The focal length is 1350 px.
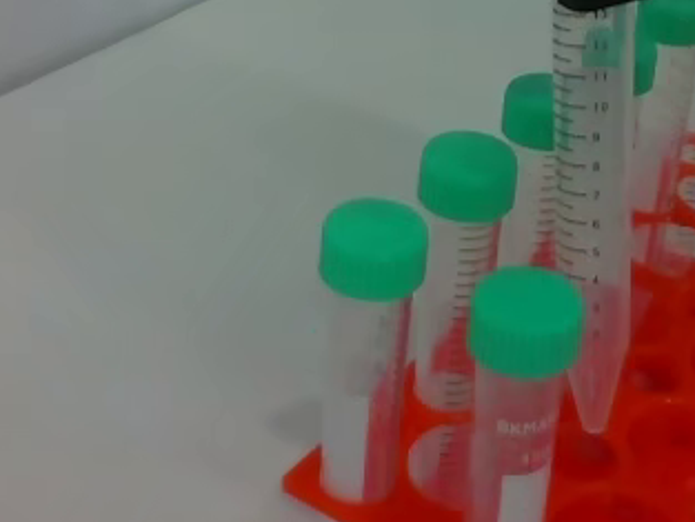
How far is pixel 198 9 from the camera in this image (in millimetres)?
602

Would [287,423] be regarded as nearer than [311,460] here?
No

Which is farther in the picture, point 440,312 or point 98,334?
point 98,334

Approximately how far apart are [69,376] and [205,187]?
0.107 metres

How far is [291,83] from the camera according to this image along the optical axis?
551 mm

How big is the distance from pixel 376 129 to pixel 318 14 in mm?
104

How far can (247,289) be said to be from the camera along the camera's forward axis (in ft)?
1.429

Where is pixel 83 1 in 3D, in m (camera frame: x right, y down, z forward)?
(-0.107, -0.106, 0.552)

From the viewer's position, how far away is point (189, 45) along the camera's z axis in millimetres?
573

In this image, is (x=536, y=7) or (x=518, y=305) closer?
(x=518, y=305)

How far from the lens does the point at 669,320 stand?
0.346m

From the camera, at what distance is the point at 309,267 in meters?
0.447

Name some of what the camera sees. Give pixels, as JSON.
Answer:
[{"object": "tube", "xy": [591, 203]}]

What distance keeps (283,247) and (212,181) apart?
0.158 feet

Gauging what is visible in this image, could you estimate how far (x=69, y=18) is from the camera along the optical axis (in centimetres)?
55.1

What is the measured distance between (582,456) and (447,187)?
74 mm

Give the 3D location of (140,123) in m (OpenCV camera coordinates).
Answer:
(-0.078, -0.053, 0.519)

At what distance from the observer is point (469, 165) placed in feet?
0.903
